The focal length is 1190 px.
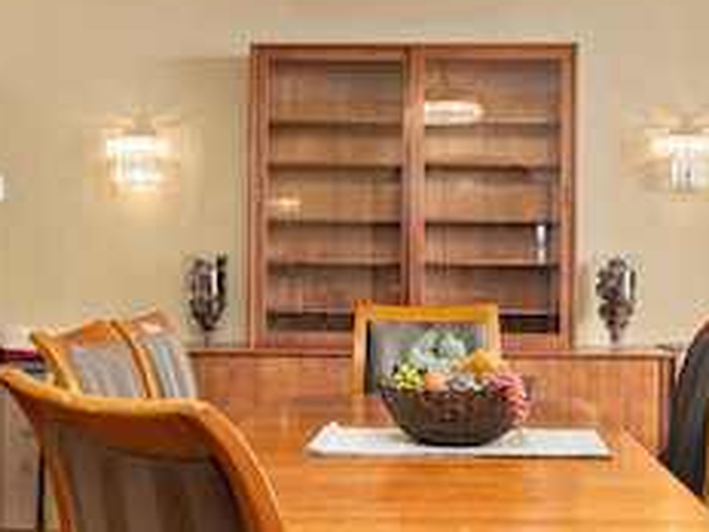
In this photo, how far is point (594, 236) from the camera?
17.2 ft

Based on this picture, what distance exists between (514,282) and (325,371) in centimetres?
89

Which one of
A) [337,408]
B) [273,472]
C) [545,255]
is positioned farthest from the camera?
[545,255]

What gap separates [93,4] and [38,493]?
2.18 meters

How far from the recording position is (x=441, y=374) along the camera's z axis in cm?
242

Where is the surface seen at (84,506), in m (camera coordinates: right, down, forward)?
(-0.27, 0.24, 1.22)

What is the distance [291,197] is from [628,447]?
2.82 metres

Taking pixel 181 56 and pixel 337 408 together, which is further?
pixel 181 56

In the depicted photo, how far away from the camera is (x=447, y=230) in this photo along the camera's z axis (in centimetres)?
505

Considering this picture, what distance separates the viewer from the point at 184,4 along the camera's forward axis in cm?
542

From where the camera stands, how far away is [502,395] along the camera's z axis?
2.42 metres

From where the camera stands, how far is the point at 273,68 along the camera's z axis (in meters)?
5.11

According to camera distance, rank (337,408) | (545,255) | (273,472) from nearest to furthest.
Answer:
(273,472) → (337,408) → (545,255)

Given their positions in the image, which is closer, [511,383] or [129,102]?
[511,383]

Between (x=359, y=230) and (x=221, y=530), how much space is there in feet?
13.5

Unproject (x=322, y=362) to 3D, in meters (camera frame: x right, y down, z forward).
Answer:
(-0.13, 0.39, 4.88)

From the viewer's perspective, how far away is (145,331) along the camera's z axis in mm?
3236

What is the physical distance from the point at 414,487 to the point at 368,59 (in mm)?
3297

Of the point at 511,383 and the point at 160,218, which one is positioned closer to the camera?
the point at 511,383

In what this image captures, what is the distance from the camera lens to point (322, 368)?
16.0ft

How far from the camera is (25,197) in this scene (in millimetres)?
5478

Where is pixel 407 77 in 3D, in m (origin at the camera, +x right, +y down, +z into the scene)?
(0.23, -0.80, 5.04)

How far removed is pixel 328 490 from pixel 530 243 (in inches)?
124
